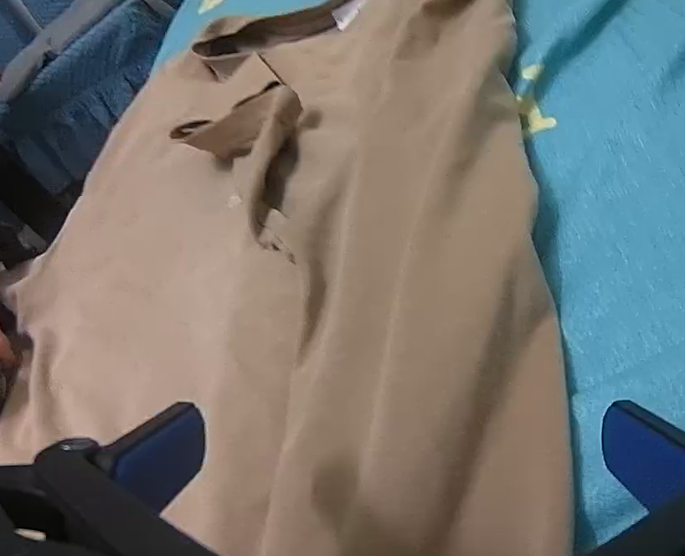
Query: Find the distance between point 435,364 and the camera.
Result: 18.5 cm
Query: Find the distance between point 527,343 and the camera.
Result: 19.5 cm
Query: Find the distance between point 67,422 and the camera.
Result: 30.7 cm
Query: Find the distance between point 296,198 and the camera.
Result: 29.5 cm
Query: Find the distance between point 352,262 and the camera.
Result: 23.7 cm
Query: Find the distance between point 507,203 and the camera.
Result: 22.5 cm
